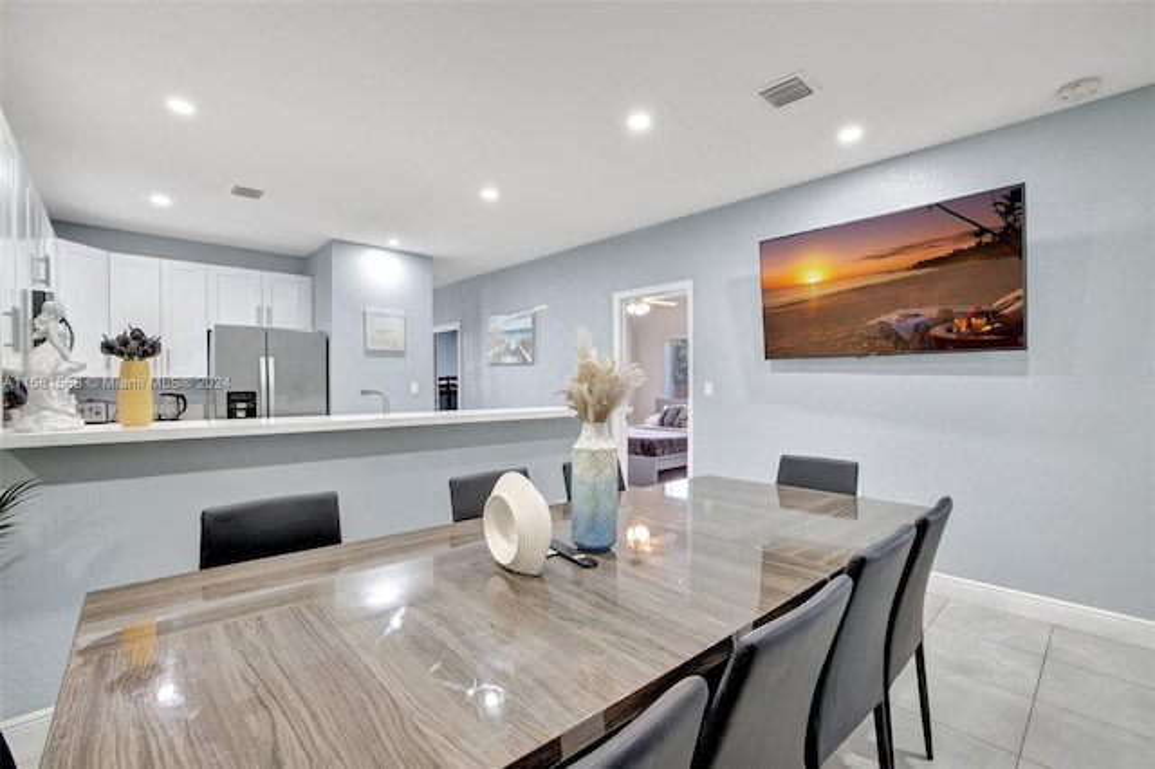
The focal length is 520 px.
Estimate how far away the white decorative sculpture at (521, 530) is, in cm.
127.3
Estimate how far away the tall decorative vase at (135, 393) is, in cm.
200.6
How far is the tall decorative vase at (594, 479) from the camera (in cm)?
146.0
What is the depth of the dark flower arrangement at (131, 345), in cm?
194.3
